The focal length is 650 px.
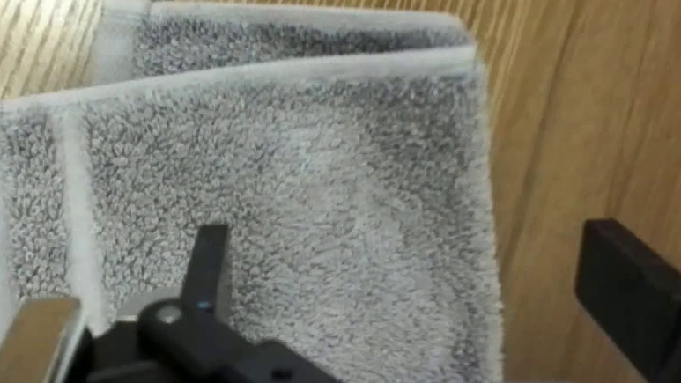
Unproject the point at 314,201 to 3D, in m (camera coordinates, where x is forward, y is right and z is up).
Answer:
(0.218, -0.009, -0.003)

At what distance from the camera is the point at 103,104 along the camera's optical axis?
20.2 centimetres

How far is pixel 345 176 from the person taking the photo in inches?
8.62

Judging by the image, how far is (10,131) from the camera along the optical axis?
19.9cm

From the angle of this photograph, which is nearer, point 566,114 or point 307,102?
point 307,102

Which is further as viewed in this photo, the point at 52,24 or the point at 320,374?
the point at 52,24

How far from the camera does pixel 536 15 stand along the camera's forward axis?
236 mm

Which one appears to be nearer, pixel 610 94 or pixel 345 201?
pixel 345 201

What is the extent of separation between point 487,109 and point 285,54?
0.07 m

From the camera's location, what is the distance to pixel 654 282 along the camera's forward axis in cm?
13.6

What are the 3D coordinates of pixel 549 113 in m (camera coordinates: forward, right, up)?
(0.240, 0.076, 0.029)

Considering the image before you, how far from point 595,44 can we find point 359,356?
0.14 metres

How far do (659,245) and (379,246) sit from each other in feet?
0.36

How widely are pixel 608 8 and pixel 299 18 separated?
0.12 m

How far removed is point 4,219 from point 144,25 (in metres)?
0.08

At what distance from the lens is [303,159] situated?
0.21 meters

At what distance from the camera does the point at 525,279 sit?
24.3 cm

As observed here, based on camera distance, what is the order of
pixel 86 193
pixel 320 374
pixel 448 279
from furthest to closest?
pixel 448 279 → pixel 86 193 → pixel 320 374

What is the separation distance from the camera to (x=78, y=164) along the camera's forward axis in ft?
0.67

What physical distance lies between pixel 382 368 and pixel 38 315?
0.461ft

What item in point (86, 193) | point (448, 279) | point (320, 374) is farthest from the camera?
point (448, 279)

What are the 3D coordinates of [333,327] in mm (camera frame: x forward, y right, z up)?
(223, -3, -46)

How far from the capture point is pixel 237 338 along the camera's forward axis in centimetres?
10.9
